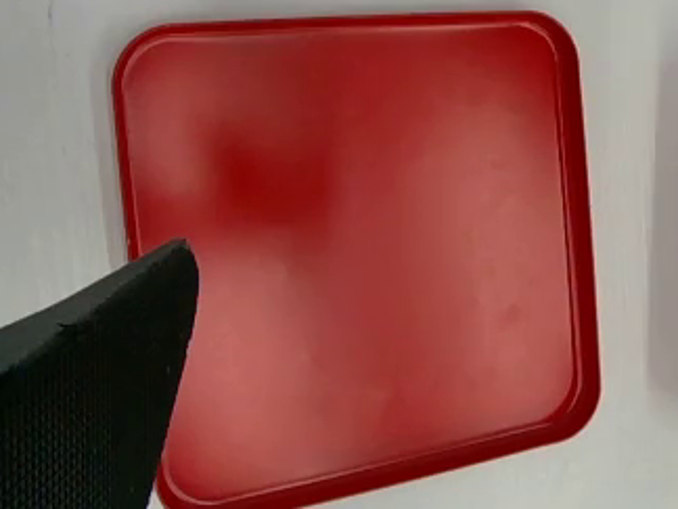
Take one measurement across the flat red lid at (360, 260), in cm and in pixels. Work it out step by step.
True size: about 18.9 cm
Edges: (340, 17), (379, 487)
Size in the image = sqrt((379 - 340)^2 + (487 - 17)^2) = 472 px
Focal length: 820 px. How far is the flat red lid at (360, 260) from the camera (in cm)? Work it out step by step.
Depth = focal length * true size / size in the image = 820 * 18.9 / 472 = 32.8 cm
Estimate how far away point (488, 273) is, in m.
0.35
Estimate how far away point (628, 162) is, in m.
0.38
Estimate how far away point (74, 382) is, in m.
0.10
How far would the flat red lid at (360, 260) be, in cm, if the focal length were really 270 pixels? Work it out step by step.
Depth = focal length * true size / size in the image = 270 * 18.9 / 472 = 10.8 cm
